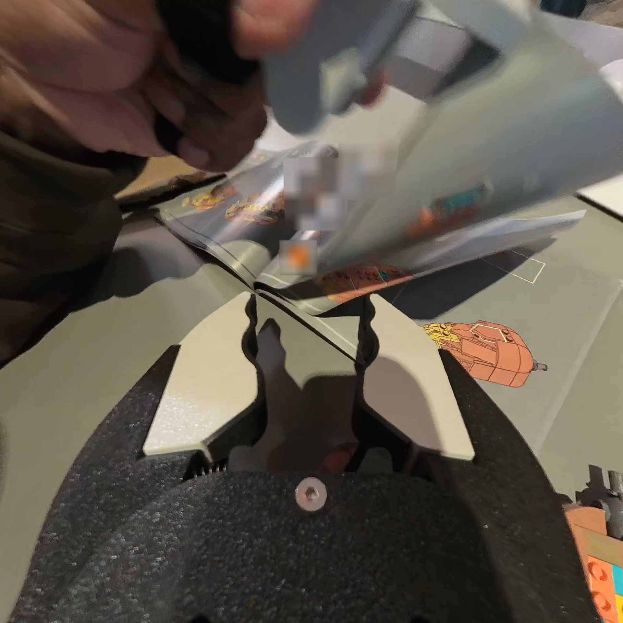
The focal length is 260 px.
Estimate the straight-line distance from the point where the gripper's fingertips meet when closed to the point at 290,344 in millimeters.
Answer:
47

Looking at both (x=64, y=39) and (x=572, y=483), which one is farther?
(x=572, y=483)

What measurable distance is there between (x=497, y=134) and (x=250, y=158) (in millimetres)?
264

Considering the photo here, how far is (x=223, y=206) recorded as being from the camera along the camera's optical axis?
0.234 metres

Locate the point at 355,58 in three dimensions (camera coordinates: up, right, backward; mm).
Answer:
(71, 12, -73)

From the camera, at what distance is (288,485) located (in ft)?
0.167

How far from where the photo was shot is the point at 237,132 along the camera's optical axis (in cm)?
11.9

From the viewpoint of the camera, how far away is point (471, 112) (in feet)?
0.257

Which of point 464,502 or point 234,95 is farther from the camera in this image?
point 234,95

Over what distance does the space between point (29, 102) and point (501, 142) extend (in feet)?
0.569

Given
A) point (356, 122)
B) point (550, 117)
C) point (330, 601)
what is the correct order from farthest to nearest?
point (356, 122) > point (550, 117) > point (330, 601)

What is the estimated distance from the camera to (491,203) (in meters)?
0.088

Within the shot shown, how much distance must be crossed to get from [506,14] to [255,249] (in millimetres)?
159

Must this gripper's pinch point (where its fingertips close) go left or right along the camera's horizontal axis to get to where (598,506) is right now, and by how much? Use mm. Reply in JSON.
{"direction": "right", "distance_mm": 115}

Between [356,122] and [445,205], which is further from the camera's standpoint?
[356,122]

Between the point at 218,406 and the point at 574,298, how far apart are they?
0.644 feet

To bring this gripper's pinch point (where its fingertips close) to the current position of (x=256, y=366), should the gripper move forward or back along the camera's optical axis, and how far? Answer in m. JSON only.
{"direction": "back", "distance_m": 0.062}

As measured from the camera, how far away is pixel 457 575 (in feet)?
0.135

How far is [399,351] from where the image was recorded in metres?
0.090

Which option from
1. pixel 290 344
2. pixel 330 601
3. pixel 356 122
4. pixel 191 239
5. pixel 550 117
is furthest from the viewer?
pixel 356 122

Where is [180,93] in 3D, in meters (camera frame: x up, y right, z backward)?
(0.089, -0.054, -0.107)

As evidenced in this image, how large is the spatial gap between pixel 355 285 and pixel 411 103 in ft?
0.795

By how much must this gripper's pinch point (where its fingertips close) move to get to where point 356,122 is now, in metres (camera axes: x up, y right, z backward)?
(0.194, 0.049, -0.135)

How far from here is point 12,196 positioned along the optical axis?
0.130m

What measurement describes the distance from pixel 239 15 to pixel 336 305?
0.125 metres

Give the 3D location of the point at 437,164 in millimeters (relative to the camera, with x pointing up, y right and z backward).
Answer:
(48, 42, -86)

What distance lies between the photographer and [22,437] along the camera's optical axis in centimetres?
18.9
